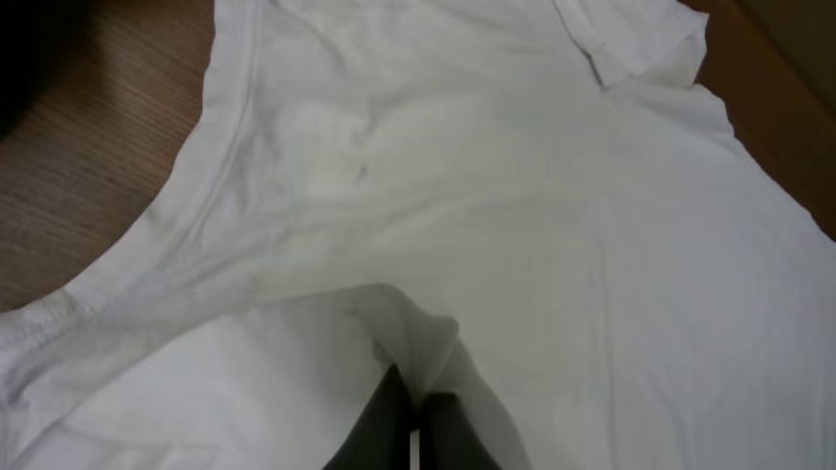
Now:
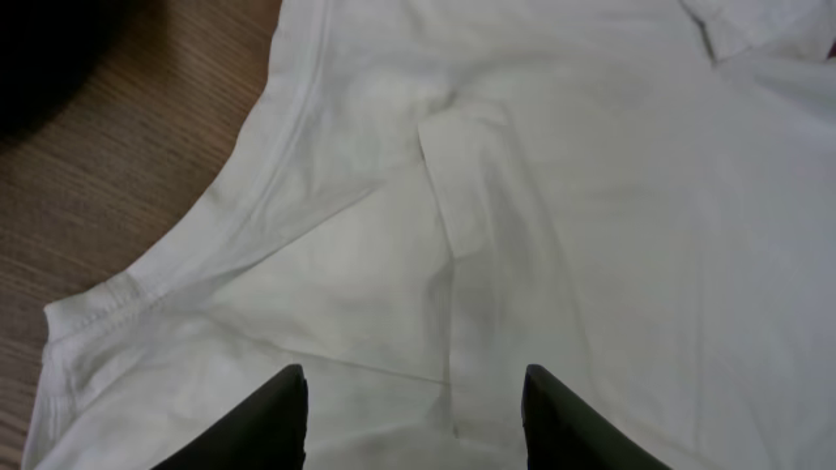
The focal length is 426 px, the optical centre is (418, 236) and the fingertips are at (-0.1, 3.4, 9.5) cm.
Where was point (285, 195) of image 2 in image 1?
[221, 212]
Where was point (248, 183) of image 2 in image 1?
[185, 204]
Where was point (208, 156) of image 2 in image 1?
[145, 182]
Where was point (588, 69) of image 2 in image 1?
[492, 98]
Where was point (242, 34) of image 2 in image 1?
[176, 72]
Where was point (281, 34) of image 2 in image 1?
[212, 71]
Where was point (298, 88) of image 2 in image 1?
[231, 117]
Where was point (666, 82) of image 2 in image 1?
[562, 107]
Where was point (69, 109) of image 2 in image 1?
[6, 143]
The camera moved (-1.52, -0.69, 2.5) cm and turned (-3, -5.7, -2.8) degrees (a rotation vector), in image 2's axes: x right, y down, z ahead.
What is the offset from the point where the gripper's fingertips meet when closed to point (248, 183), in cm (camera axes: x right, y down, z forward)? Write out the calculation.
In image 1: (185, 204)
Lens distortion: small, but the shift is too small to rely on once the turn is undone
Estimated depth ≈ 18.2 cm
Right of the camera = (x − centre x) × depth ÷ focal length = (248 − 418) × 18.2 ÷ 426 = -7.3 cm
Down from the camera = (y − centre y) × depth ÷ focal length = (183 − 236) × 18.2 ÷ 426 = -2.3 cm
Offset = (right, down, depth) − fingertips = (-7.3, -2.3, 18.2) − (-0.1, 3.4, 9.5) = (-7.2, -5.7, 8.7) cm
Would closing now pinch that exact spot? no
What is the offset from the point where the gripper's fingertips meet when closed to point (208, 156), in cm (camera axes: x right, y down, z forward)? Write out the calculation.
In image 1: (145, 182)
Lens distortion: small
With the camera's turn undone = (145, 182) rotated by (3, 5.7, 2.8) degrees = (203, 151)
Shift in x = 203 − 208 = -5 px, too small to triangulate
Estimated depth ≈ 17.7 cm
Right of the camera = (x − centre x) × depth ÷ focal length = (208 − 418) × 17.7 ÷ 426 = -8.7 cm
Down from the camera = (y − centre y) × depth ÷ focal length = (156 − 236) × 17.7 ÷ 426 = -3.3 cm
Offset = (right, down, depth) − fingertips = (-8.7, -3.3, 17.7) − (-0.1, 3.4, 9.5) = (-8.6, -6.7, 8.2) cm
Would closing now pinch that exact spot? no
